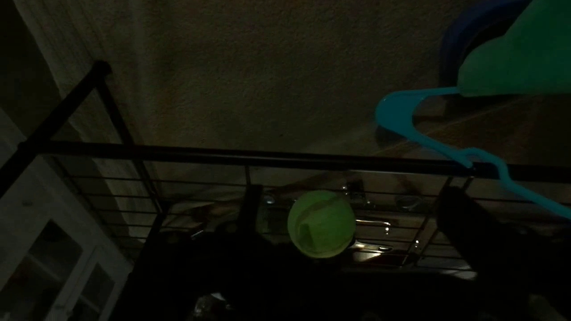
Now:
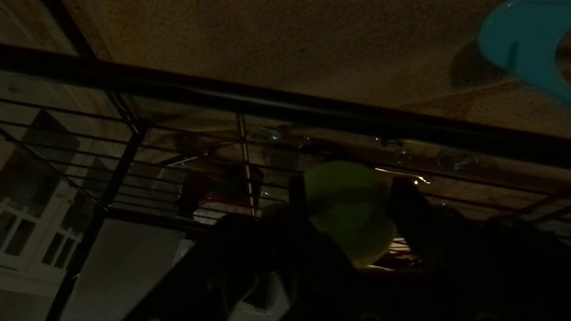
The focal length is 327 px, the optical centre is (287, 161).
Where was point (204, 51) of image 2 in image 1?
[216, 143]
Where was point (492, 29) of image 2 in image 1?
[381, 111]
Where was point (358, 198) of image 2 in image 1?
[316, 204]
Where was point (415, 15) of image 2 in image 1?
[346, 107]
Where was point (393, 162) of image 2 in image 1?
[364, 213]
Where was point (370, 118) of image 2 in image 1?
[314, 159]
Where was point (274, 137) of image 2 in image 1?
[269, 202]
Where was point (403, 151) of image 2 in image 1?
[368, 201]
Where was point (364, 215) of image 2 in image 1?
[320, 213]
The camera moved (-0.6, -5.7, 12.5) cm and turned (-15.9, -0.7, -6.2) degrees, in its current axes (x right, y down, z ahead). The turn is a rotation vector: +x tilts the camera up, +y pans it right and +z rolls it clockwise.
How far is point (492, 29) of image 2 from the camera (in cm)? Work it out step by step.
In image 1: (381, 111)
Lens distortion: small
Corrected for the turn = (381, 111) rotated by (15.9, 0.7, 6.2) degrees = (404, 23)
Disparity in x = 404 − 492 = -88 px
Pixels from centre = 404 − 287 = 117 px
Depth = (focal length × move right − pixels from centre × move ahead) ÷ disparity = (327 × (-0.6) − 117 × 12.5) ÷ (-88) = (-196.2 − 1462.5) ÷ (-88) = -1658.7 ÷ (-88) = 18.8 cm
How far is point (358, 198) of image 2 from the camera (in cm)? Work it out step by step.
In image 1: (316, 204)
Lens distortion: small
Corrected for the turn = (316, 204) rotated by (15.9, 0.7, 6.2) degrees = (320, 116)
Disparity in y = 116 − 198 = -82 px
Pixels from centre = 116 − 161 = -45 px
Depth = (focal length × move down − pixels from centre × move ahead) ÷ disparity = (327 × (-5.7) − (-45) × 12.5) ÷ (-82) = (-1863.9 − (-562.5)) ÷ (-82) = -1301.4 ÷ (-82) = 15.9 cm
